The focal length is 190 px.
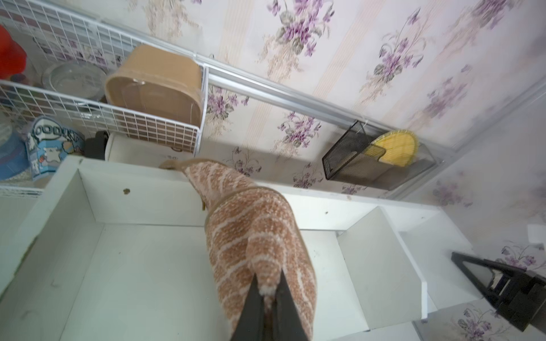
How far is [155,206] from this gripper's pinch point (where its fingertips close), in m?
0.17

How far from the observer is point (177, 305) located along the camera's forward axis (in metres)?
0.21

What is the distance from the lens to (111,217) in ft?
0.69

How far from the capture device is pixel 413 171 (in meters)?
0.54

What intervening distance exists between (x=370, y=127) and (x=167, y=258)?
48.7cm

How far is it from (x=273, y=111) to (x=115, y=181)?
0.35 meters

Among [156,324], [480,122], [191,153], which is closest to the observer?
[156,324]

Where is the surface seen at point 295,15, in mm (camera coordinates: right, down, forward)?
(44, -247, 329)

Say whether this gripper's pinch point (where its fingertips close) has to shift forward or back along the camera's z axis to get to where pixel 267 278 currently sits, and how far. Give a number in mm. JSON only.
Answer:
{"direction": "back", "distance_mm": 22}

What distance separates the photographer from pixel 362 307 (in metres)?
0.30

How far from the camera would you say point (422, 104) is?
51.0 centimetres

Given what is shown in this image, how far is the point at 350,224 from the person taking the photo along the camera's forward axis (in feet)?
1.12

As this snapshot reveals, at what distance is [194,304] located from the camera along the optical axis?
221mm

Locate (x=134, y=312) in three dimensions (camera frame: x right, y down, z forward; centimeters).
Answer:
(-13.9, 14.0, 19.7)

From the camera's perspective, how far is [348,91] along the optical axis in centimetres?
44.8

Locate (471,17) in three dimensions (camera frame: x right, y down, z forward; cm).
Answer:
(39.7, -27.9, 37.6)

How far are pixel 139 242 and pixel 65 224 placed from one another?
0.311ft

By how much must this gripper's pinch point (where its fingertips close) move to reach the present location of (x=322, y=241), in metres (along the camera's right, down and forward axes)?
(0.096, 0.077, 0.258)

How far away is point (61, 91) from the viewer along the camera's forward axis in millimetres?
241

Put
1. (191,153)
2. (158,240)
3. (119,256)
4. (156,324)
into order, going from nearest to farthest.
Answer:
(156,324), (119,256), (158,240), (191,153)

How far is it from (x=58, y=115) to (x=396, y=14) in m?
0.56

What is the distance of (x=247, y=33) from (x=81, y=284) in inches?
15.43

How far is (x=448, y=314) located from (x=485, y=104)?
2.053ft

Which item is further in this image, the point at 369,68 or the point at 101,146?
the point at 369,68

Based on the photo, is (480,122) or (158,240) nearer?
(158,240)

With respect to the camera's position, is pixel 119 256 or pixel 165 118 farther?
pixel 165 118

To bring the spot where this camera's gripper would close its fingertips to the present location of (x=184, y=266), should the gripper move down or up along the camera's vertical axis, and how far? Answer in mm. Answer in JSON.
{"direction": "down", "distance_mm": 65}
